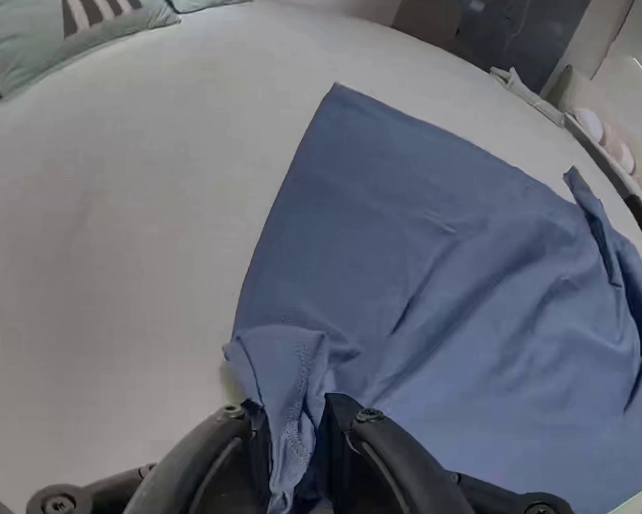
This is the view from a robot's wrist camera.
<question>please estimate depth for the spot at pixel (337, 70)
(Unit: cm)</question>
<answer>38.4 cm</answer>
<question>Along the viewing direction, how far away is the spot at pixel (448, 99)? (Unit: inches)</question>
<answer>17.8 in</answer>
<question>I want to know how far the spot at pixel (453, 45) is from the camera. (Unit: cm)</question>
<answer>142.2 cm</answer>
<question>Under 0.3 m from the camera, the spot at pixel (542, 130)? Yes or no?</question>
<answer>No</answer>
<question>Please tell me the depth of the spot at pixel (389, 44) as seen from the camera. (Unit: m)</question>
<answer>0.663 m</answer>
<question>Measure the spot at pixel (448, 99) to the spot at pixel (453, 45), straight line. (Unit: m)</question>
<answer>1.538 m</answer>
